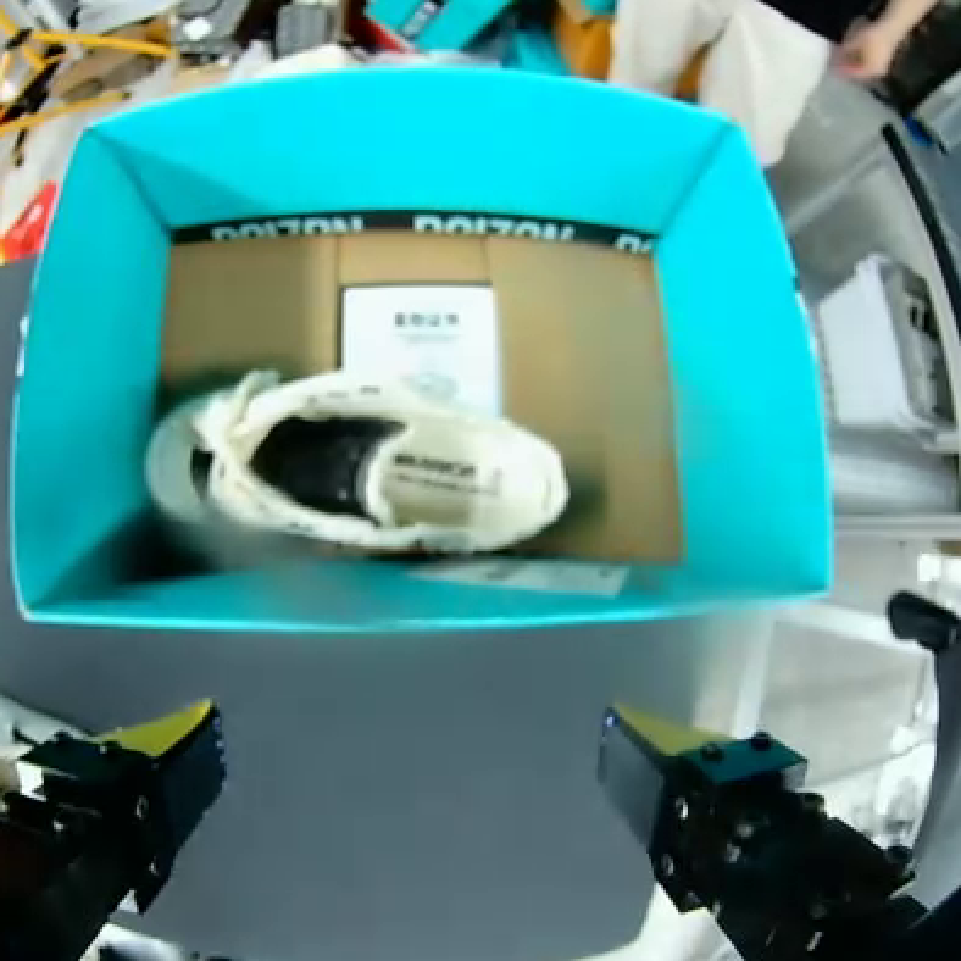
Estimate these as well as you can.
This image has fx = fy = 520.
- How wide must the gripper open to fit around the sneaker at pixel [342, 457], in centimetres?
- 8.1 cm
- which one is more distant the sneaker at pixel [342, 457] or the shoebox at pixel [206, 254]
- The shoebox
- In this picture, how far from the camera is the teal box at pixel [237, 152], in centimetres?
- 24.5 cm
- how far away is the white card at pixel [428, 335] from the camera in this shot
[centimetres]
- 34.6 cm
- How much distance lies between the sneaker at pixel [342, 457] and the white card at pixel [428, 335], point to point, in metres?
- 0.134 m
